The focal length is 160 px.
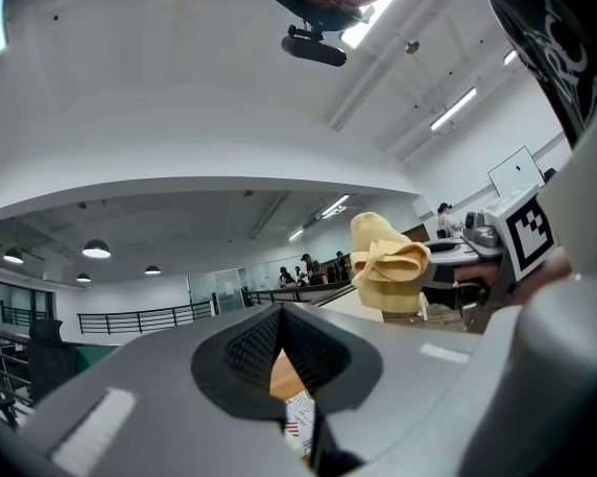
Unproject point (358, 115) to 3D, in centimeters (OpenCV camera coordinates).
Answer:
(126.3, -246.8, 258.6)

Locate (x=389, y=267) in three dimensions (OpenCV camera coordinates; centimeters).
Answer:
(10.4, 3.4, 16.8)

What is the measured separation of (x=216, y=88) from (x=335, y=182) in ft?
7.401

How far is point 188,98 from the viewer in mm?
1248

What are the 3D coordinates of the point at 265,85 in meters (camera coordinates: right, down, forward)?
(-0.450, -2.286, 1.713)

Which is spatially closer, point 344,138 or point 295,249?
point 344,138

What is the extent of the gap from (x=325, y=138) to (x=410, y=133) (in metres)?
2.819

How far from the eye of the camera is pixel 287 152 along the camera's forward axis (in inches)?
76.40

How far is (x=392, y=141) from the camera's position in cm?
346.5

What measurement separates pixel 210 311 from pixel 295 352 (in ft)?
18.812

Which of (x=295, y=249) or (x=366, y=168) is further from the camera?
(x=295, y=249)

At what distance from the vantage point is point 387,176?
332.8cm

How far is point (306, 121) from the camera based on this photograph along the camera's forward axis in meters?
2.278

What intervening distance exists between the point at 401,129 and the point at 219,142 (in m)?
4.193

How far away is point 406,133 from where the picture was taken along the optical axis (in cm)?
320.5

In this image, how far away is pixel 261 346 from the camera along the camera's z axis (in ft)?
0.260

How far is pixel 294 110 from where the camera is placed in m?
2.188

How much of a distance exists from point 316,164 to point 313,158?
110 mm

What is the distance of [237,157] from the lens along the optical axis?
1529mm

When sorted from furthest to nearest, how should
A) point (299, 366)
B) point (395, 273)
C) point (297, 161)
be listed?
point (297, 161), point (395, 273), point (299, 366)

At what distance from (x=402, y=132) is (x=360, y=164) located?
195.4cm

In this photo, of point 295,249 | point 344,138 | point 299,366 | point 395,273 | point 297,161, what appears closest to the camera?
point 299,366

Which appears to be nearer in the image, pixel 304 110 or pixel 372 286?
pixel 372 286
